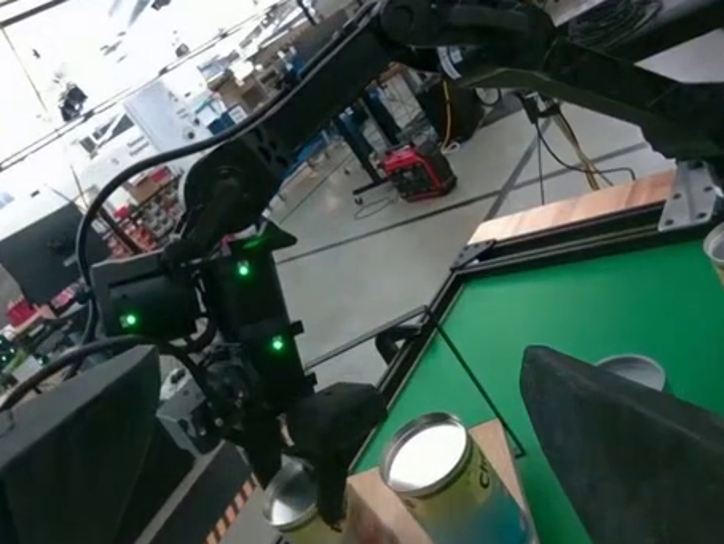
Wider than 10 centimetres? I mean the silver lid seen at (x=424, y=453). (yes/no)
No

